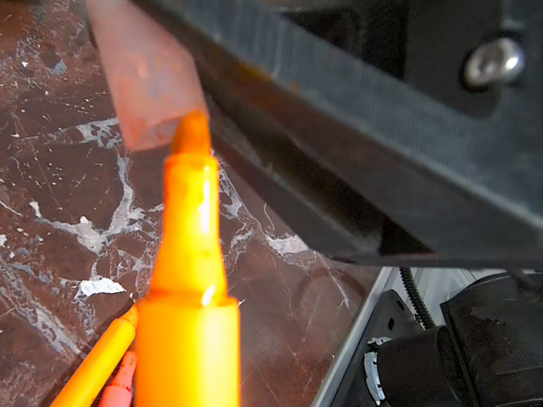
> Range to the orange pen at (x=188, y=389)? [centimeters] A rough figure will do.
about 5 cm
> How do the spot at (x=283, y=201) and the spot at (x=126, y=161) compare, which is closer to the camera?
the spot at (x=283, y=201)
> checking depth order, the spot at (x=29, y=302) or the spot at (x=272, y=307) nearer the camera?
the spot at (x=29, y=302)
> What distance is the spot at (x=285, y=269) from the camera at? [centimeters] A rough figure will do.
about 34 cm
> How far away does the spot at (x=387, y=179) sit from the point where this was shot? [centimeters] A rough figure will do.
about 7 cm
